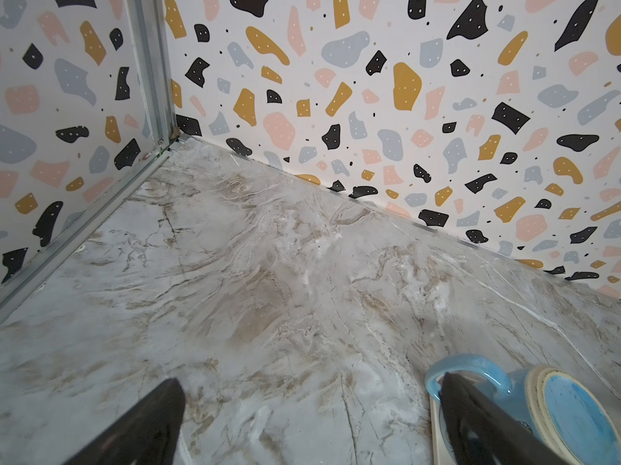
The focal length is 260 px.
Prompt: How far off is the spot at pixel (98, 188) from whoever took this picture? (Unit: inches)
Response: Depth: 15.5 in.

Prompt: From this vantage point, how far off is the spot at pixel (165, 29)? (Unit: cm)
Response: Its depth is about 38.8 cm.

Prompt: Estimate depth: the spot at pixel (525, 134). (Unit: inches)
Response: The camera is 15.5 in from the spot at pixel (525, 134).

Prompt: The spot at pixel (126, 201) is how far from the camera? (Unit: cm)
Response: I'd say 35.4 cm.

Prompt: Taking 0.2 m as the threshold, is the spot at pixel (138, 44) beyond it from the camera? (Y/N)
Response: Y

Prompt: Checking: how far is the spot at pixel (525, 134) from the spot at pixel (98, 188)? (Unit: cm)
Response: Roughly 64.2 cm.

